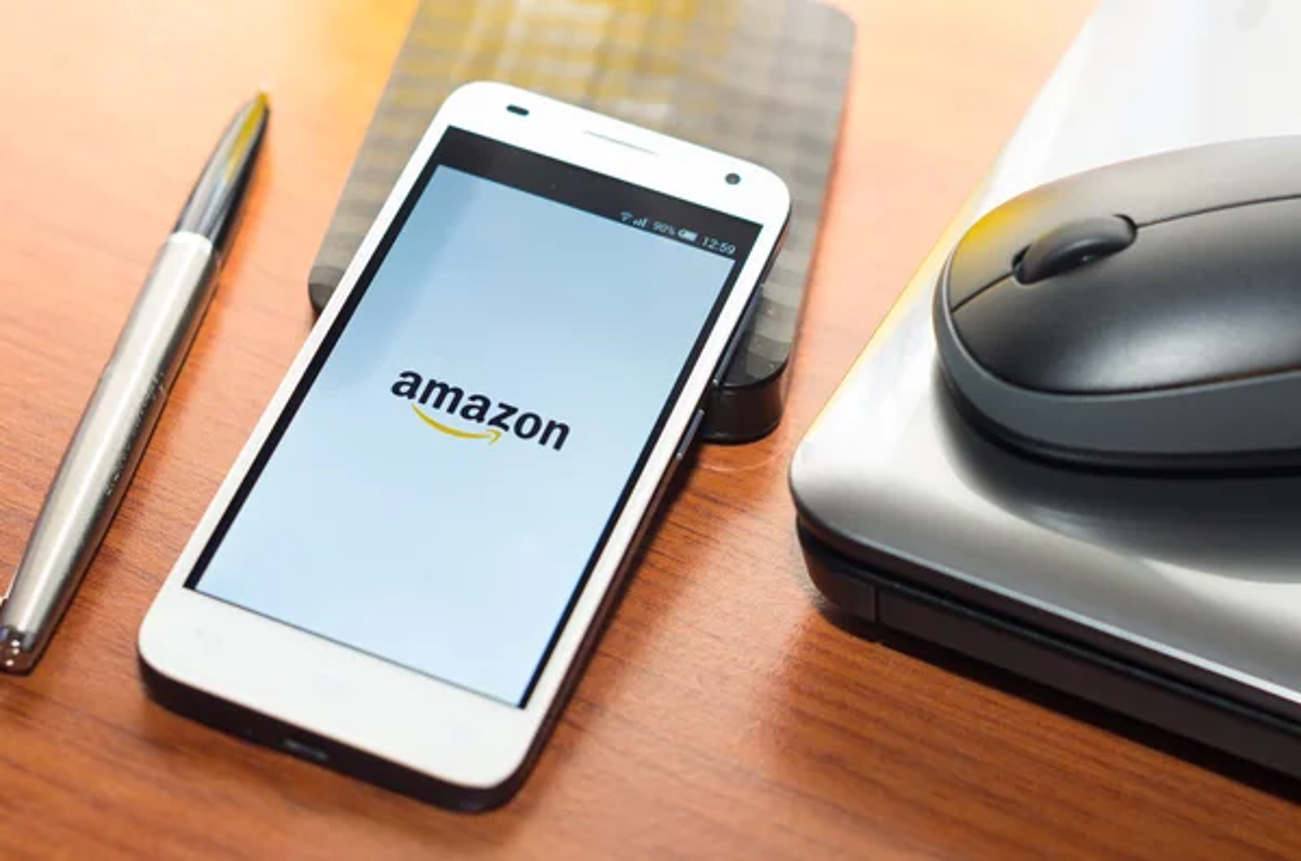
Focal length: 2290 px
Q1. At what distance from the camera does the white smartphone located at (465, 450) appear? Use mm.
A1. roughly 410 mm

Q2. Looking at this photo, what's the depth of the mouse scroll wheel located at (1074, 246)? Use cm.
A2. roughly 38.0 cm

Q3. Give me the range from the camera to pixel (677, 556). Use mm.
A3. roughly 422 mm

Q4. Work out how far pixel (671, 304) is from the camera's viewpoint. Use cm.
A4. roughly 42.0 cm

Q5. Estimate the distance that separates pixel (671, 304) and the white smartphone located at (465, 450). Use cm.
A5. roughly 4.7 cm

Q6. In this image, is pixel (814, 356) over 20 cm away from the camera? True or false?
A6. true

